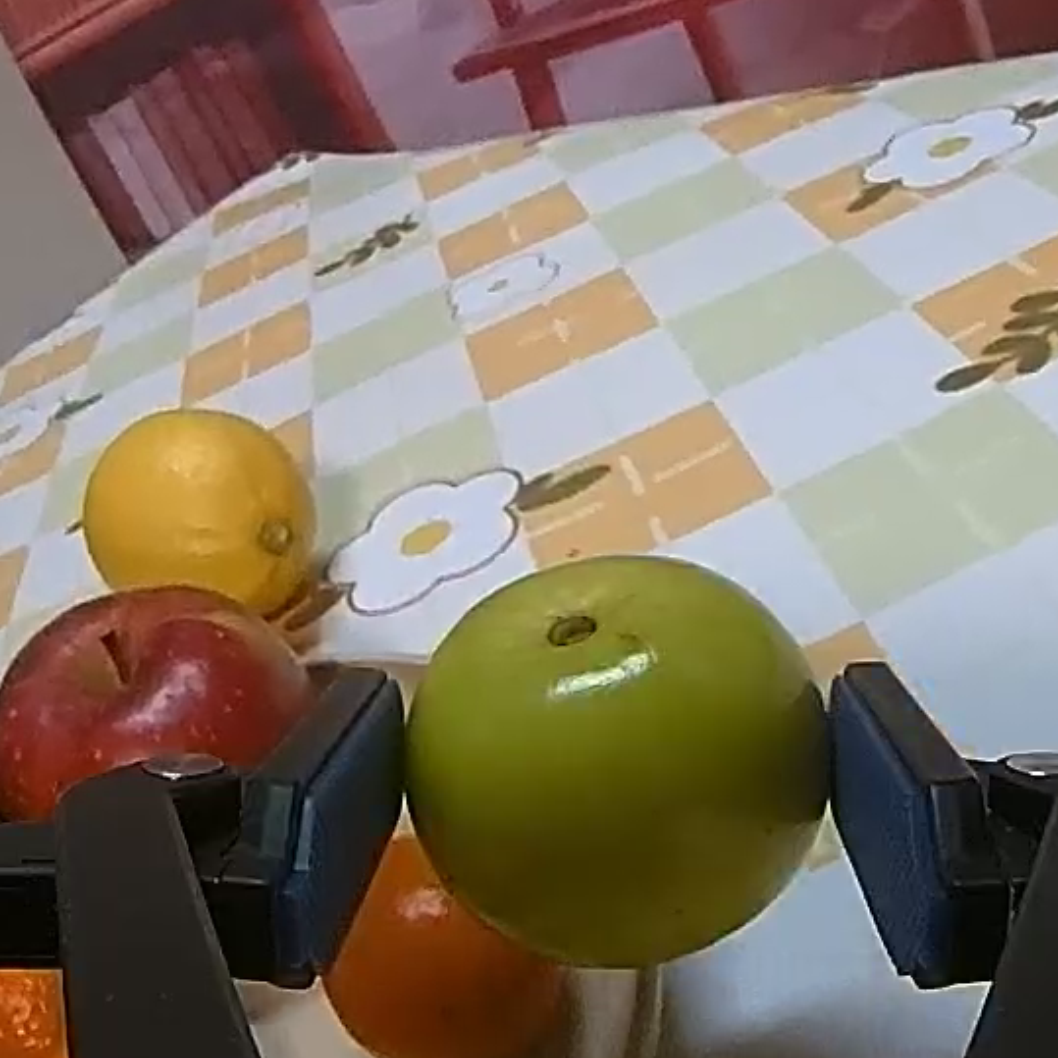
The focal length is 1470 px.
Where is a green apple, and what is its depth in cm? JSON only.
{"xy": [611, 723], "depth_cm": 13.3}
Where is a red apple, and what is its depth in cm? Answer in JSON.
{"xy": [154, 670], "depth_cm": 23.5}
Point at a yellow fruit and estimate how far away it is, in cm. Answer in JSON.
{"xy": [197, 493], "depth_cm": 34.1}
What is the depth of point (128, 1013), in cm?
6.6
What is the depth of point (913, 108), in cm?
49.9
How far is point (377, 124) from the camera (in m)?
1.02
